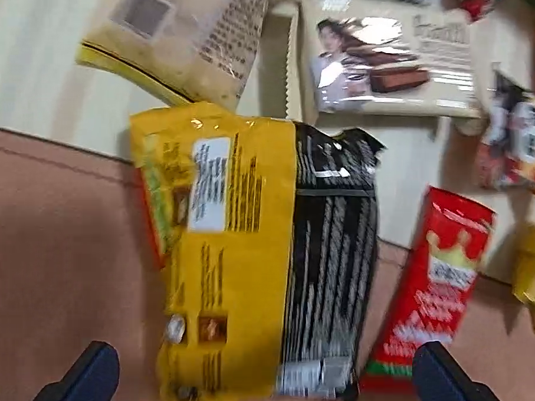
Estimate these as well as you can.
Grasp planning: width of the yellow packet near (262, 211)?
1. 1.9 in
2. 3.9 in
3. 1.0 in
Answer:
2. 3.9 in
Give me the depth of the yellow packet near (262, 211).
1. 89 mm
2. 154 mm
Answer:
2. 154 mm
